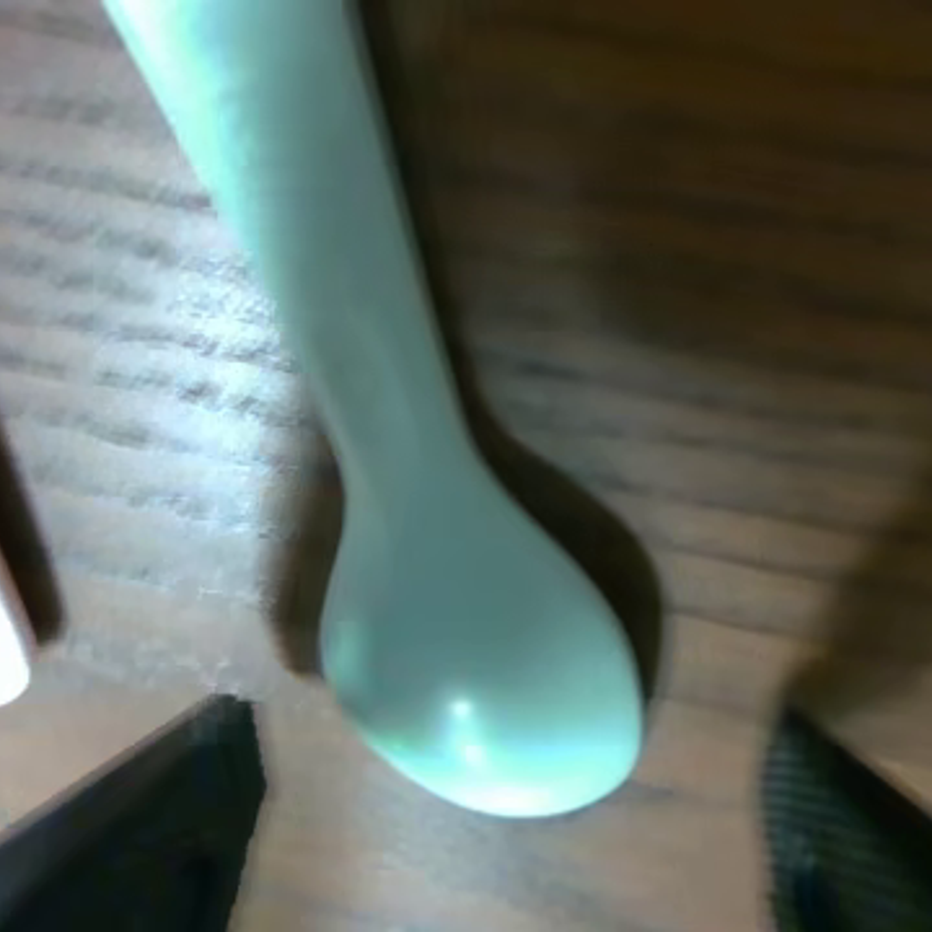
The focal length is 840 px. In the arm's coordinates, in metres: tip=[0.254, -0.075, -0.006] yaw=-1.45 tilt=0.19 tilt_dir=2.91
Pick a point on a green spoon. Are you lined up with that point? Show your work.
Green spoon: pixel (475, 645)
Going straight down, the gripper lands at: (498, 770)
Offset right in the image: about -0.003 m
Offset up in the image: about 0.016 m
Image right, in the arm's axes = (cos(yaw), sin(yaw)) = (cos(-1.45), sin(-1.45)) = (0.121, -0.993)
Image up, in the arm's axes = (-sin(yaw), cos(yaw)) = (0.993, 0.121)
Move = offset right * image right + offset up * image up = -0.003 * (0.121, -0.993) + 0.016 * (0.993, 0.121) = (0.016, 0.005) m
Goal = tip + move = (0.254, -0.075) + (0.016, 0.005) = (0.270, -0.070) m
Length of the move = sqrt(0.016^2 + 0.005^2) = 0.017 m
Lined up (within 0.02 m)? 0.017 < 0.02, so yes
